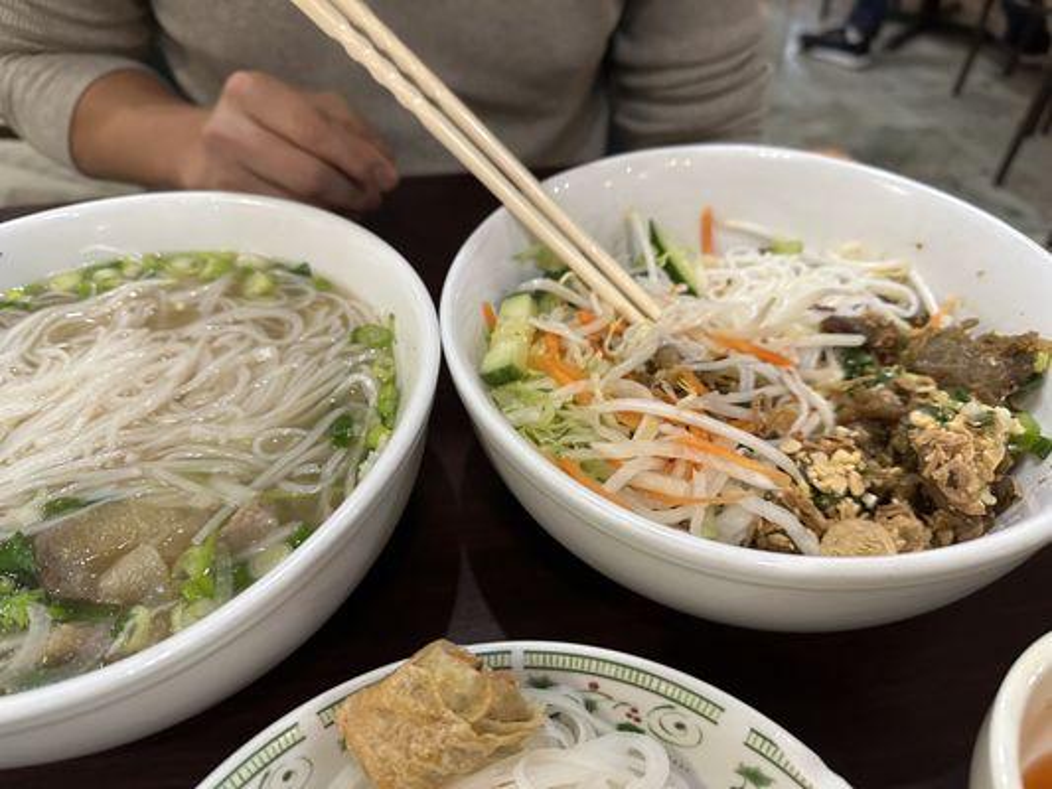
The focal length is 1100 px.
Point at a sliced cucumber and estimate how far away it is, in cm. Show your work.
Pixel: (510, 342)
Edge pixels: (496, 385), (524, 294)
Size in the image = √((524 − 496)² + (385 − 294)²) = 95 px
Actual size ≈ 3.2 cm
Distance = focal length × actual size / size in the image = 1100 × 3.2 / 95 = 37.1 cm
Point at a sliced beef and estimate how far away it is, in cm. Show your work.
Pixel: (976, 359)
Edge pixels: (902, 354), (1033, 365)
Size in the image = √((1033 − 902)² + (365 − 354)²) = 131 px
Actual size ≈ 4.4 cm
Distance = focal length × actual size / size in the image = 1100 × 4.4 / 131 = 36.9 cm
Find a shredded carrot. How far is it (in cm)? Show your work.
Pixel: (733, 458)
Edge pixels: (677, 436), (788, 482)
Size in the image = √((788 − 677)² + (482 − 436)²) = 120 px
Actual size ≈ 3.7 cm
Distance = focal length × actual size / size in the image = 1100 × 3.7 / 120 = 33.9 cm
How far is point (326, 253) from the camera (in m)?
0.400
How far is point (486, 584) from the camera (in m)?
0.345
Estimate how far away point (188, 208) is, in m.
0.404
